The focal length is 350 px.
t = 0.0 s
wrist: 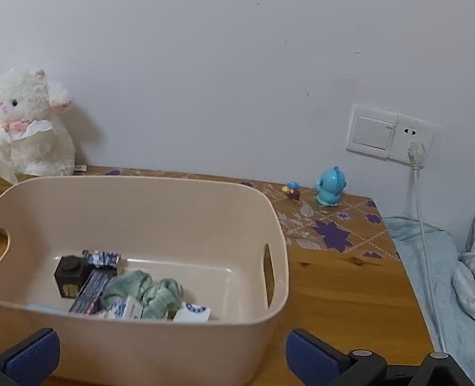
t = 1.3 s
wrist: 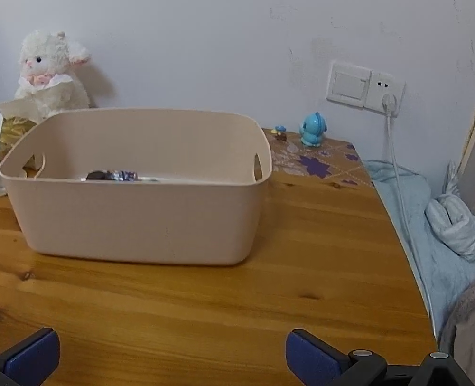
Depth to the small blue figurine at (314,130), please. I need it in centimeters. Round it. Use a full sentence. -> From where the picture was taken, the small blue figurine at (314,130) is about 70 cm away.
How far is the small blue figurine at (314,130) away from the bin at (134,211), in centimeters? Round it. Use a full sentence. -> The small blue figurine at (314,130) and the bin at (134,211) are 48 cm apart.
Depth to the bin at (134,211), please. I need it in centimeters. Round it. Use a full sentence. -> The depth of the bin at (134,211) is 32 cm.
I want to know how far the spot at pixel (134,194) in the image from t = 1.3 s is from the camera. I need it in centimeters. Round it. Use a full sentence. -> The distance between the lens and the spot at pixel (134,194) in the image from t = 1.3 s is 31 cm.
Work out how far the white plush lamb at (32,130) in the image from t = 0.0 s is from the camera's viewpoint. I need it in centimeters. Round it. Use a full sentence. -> Seen from the camera, the white plush lamb at (32,130) in the image from t = 0.0 s lies at a depth of 50 cm.
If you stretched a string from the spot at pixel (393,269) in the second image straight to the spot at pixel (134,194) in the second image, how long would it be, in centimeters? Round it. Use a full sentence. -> From the spot at pixel (393,269) in the second image to the spot at pixel (134,194) in the second image it is 34 cm.
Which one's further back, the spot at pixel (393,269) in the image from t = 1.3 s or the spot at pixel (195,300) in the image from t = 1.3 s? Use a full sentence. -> Of the spot at pixel (393,269) in the image from t = 1.3 s and the spot at pixel (195,300) in the image from t = 1.3 s, the more distant from the viewpoint is the spot at pixel (393,269) in the image from t = 1.3 s.
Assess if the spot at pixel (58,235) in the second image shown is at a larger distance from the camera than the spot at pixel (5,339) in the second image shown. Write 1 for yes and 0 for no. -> 1
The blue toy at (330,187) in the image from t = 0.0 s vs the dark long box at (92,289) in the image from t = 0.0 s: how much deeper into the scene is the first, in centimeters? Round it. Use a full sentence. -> Depth-wise, the blue toy at (330,187) in the image from t = 0.0 s exceeds the dark long box at (92,289) in the image from t = 0.0 s by 25 cm.
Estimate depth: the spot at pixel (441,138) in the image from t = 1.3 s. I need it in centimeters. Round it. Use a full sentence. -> The spot at pixel (441,138) in the image from t = 1.3 s is at a depth of 76 cm.
